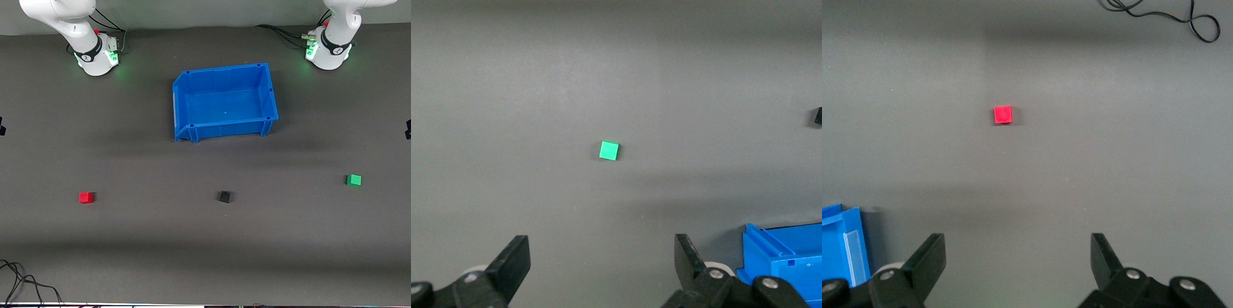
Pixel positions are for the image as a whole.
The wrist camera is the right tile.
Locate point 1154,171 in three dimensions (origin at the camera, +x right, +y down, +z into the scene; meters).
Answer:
(0.302, 0.040, 0.594)

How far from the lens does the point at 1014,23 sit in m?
0.550

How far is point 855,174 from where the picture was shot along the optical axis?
1.963ft

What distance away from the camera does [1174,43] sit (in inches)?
21.78

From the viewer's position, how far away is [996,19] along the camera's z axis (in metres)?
0.549

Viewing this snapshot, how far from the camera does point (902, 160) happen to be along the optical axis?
593mm

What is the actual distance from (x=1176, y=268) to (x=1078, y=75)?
54.1 cm

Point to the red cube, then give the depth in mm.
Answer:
[1004,113], 566 mm

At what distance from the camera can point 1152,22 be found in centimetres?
54.8

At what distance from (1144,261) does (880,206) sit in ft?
2.220

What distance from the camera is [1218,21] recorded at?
54.6cm

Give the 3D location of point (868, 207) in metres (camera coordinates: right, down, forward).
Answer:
(-0.399, 0.132, 0.609)

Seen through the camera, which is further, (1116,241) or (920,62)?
(1116,241)

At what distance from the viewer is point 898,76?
0.567m

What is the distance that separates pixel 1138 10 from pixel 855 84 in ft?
2.174

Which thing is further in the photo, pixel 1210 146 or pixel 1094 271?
pixel 1210 146

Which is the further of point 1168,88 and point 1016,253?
point 1016,253

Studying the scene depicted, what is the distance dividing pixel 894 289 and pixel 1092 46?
581mm
